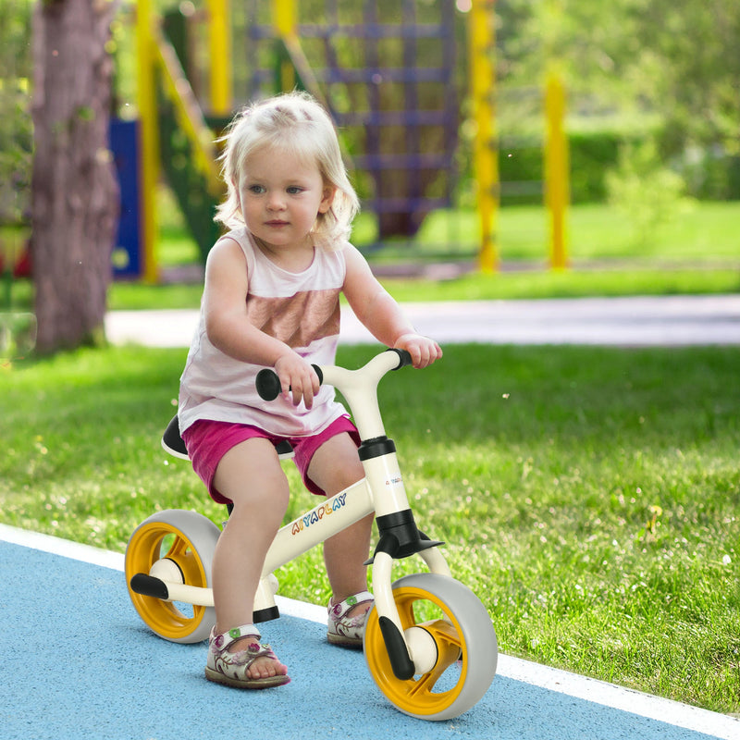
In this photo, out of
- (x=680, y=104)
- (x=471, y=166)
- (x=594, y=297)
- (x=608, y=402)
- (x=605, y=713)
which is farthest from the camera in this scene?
(x=471, y=166)

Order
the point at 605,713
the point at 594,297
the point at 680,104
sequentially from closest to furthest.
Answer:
the point at 605,713
the point at 594,297
the point at 680,104

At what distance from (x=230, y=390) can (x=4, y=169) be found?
936cm

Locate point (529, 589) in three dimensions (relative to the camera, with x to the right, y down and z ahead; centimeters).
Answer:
(46, 64, 628)

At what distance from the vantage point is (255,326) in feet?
16.9

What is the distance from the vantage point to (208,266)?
16.9 ft

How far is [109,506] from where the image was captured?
805 centimetres

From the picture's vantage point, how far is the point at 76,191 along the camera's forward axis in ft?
46.6

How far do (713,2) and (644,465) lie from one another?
14549 millimetres

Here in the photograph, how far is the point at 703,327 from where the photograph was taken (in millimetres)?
15908

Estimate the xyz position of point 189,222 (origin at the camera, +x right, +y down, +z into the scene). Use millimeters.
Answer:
(-1712, -1397, 20471)

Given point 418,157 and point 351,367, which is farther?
point 418,157

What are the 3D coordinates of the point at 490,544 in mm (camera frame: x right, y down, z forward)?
(398, 575, 7137)

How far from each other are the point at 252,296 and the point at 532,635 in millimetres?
1255

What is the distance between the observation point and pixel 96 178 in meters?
14.3

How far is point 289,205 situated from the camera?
500cm

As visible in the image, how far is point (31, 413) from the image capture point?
11.2 m

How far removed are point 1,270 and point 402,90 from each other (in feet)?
41.1

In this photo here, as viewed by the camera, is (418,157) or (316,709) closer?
(316,709)

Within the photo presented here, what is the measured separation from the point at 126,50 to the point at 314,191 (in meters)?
45.2

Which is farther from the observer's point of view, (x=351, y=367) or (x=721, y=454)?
(x=351, y=367)

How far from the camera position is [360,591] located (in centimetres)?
550

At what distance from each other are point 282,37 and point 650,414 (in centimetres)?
1154
